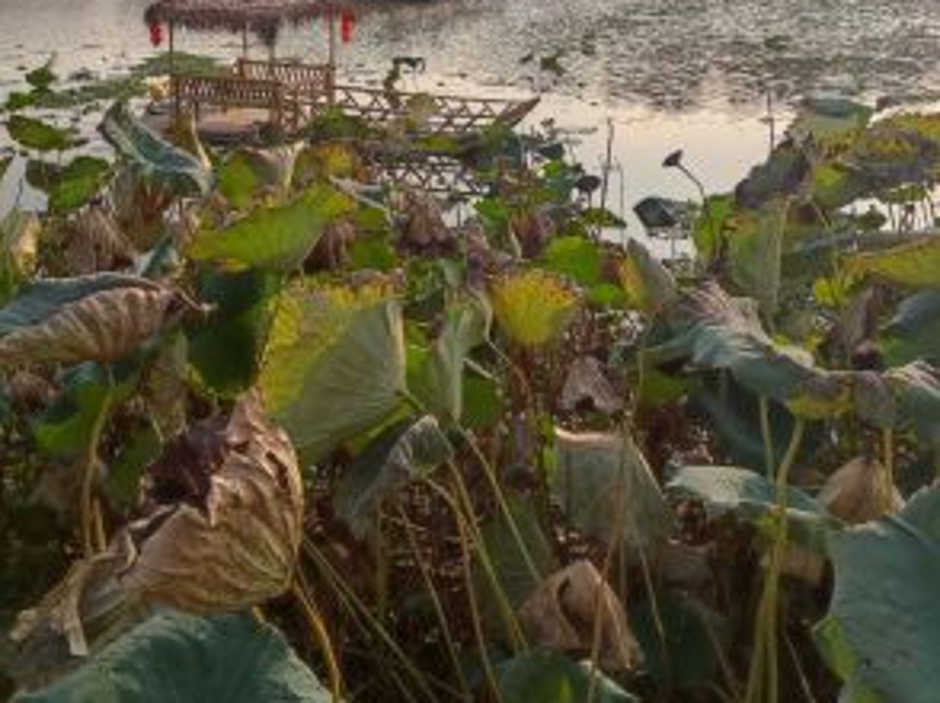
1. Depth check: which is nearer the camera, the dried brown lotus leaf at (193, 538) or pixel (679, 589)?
The dried brown lotus leaf at (193, 538)
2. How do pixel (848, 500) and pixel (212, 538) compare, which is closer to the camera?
Pixel (212, 538)
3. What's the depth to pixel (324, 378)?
Roughly 3.09 meters
